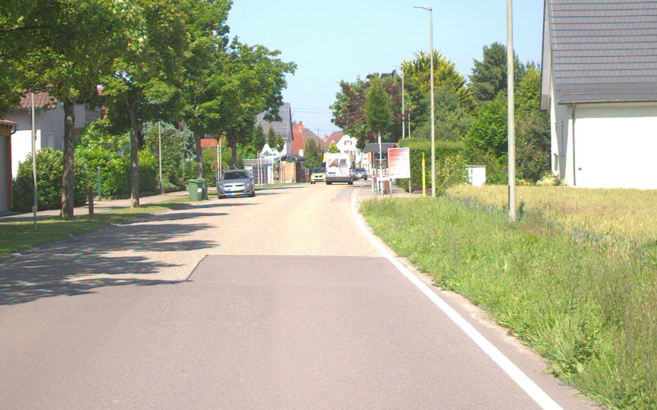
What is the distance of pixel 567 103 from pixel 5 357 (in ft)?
191

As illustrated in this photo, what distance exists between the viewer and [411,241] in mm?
27426

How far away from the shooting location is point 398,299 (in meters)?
16.7

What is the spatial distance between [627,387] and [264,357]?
10.7ft

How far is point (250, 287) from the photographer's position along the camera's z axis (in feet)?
60.0

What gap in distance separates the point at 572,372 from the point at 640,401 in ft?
5.67

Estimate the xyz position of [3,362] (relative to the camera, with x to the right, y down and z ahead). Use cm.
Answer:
(-252, 121, 1166)

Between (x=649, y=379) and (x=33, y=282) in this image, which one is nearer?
(x=649, y=379)

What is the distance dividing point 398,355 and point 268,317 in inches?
123

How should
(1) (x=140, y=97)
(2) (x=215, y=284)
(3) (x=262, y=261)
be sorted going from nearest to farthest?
(2) (x=215, y=284), (3) (x=262, y=261), (1) (x=140, y=97)

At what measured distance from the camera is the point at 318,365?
11.3 m

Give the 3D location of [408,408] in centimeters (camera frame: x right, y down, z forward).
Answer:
(49, 125, 936)

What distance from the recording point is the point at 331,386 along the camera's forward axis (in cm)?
1023

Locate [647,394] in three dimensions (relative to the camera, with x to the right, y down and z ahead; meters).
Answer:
(1.86, 1.10, 8.82)

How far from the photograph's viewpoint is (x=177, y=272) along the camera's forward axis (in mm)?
20948

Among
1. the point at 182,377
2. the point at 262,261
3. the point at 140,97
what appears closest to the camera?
the point at 182,377

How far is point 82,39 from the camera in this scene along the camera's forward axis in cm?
3264

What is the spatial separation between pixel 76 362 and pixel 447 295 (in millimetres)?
6635

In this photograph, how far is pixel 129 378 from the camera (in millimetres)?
10674

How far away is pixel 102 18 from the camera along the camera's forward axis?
99.6ft

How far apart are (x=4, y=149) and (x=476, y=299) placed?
119ft

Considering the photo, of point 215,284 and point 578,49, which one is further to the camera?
point 578,49

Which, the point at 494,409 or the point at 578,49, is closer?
the point at 494,409
